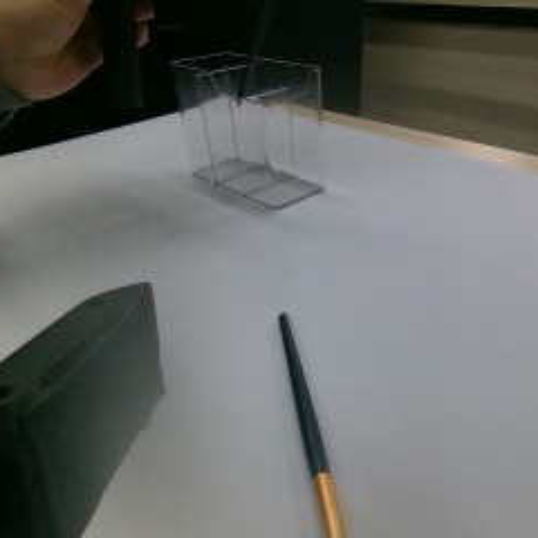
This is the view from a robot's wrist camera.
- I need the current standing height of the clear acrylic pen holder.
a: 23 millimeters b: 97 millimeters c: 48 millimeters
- b: 97 millimeters
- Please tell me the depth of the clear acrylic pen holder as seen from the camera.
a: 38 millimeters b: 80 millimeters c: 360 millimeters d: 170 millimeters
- c: 360 millimeters
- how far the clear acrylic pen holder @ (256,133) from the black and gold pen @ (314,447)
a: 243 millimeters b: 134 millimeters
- a: 243 millimeters
